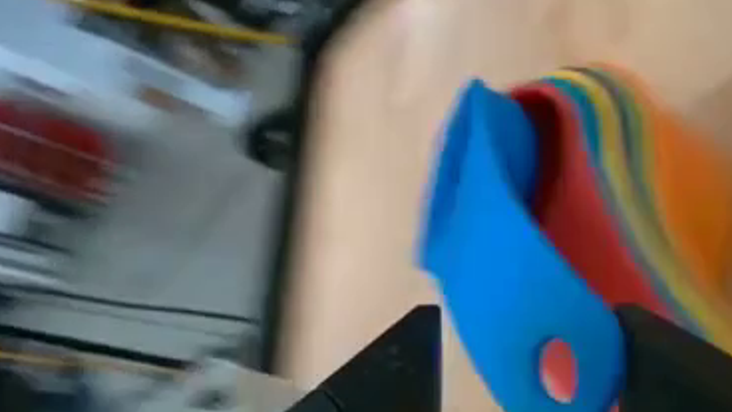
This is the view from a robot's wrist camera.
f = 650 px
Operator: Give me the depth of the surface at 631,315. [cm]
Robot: It's 9.3 cm away.
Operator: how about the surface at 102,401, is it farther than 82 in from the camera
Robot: yes
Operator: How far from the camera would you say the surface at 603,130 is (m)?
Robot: Depth: 0.158 m.
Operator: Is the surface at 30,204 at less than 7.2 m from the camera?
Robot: yes
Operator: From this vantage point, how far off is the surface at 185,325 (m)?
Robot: I'd say 3.604 m.
